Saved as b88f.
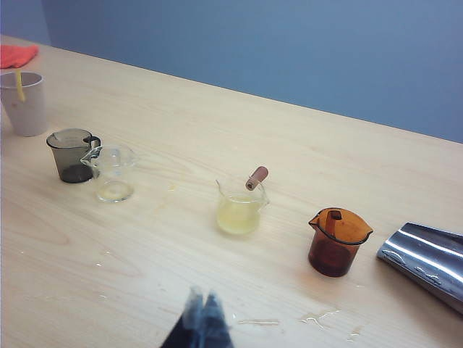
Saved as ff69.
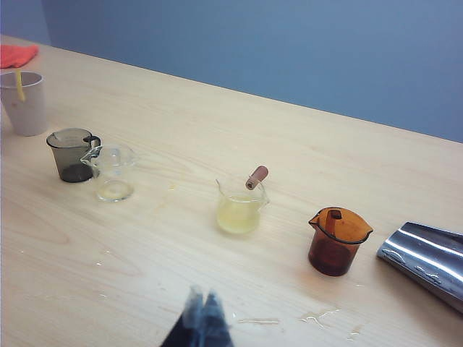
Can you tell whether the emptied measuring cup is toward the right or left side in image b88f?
Right
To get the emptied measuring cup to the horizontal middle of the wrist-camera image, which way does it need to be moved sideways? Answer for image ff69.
Left
